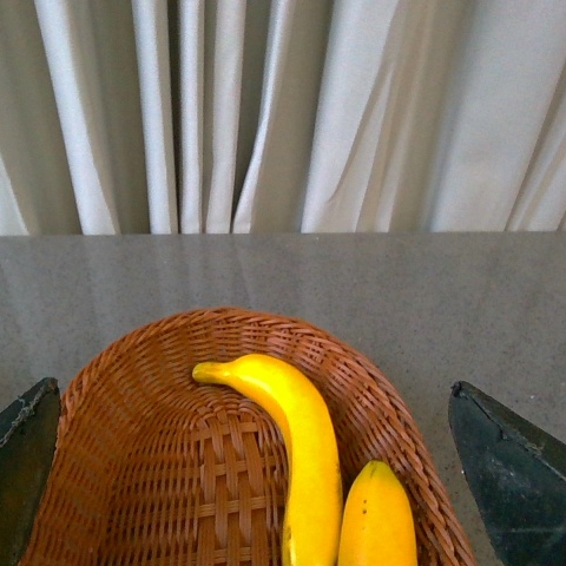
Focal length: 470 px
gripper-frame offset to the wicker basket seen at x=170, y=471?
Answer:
left by 4.0 cm, down by 20.3 cm, forward by 14.2 cm
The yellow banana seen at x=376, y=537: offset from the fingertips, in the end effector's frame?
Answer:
right by 7.1 cm, down by 15.1 cm, forward by 6.2 cm
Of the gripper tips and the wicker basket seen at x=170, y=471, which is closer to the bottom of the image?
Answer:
the wicker basket seen at x=170, y=471
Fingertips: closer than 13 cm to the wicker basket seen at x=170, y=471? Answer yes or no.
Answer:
no
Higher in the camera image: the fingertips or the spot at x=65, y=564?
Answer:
the fingertips
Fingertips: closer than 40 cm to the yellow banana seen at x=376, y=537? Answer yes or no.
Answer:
yes
